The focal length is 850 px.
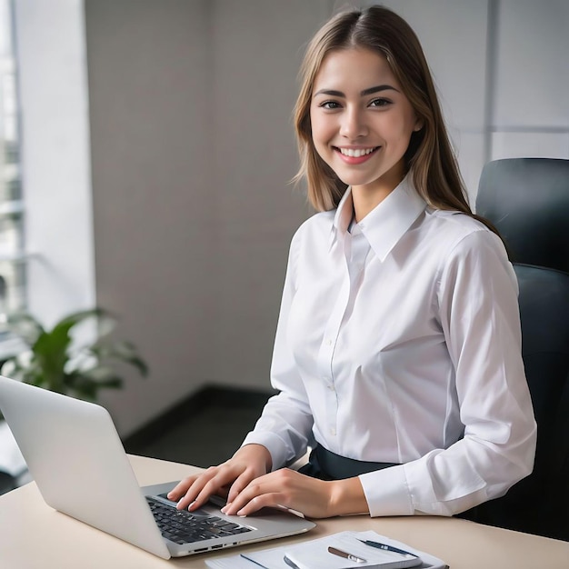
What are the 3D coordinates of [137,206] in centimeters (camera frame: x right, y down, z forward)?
(-61, -32, 353)

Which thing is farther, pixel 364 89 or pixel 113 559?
pixel 364 89

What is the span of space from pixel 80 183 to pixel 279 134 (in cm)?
112

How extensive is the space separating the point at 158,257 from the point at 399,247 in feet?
8.03

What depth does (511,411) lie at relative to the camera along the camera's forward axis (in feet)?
4.07

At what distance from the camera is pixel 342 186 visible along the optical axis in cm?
164

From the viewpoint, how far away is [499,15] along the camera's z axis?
2412mm

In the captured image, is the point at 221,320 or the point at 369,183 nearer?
the point at 369,183

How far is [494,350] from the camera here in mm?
1251

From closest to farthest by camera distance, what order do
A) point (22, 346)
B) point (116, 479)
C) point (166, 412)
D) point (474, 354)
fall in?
point (116, 479), point (474, 354), point (22, 346), point (166, 412)

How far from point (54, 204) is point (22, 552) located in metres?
2.31

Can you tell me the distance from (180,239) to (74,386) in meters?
1.09

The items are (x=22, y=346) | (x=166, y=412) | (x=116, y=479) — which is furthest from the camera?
(x=166, y=412)

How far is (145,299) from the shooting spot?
3664 millimetres

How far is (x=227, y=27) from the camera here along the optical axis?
4.00m

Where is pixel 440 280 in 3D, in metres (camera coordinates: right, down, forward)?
(0.24, -0.01, 1.32)

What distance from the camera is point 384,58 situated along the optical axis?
4.51 feet

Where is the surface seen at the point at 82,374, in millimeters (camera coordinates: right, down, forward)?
(-717, 317, 3027)

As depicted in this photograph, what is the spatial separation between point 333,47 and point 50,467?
0.80 metres

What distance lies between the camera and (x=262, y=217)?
4.10 meters

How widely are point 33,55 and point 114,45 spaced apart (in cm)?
31

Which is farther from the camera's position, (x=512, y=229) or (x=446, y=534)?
(x=512, y=229)

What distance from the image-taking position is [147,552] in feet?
3.62
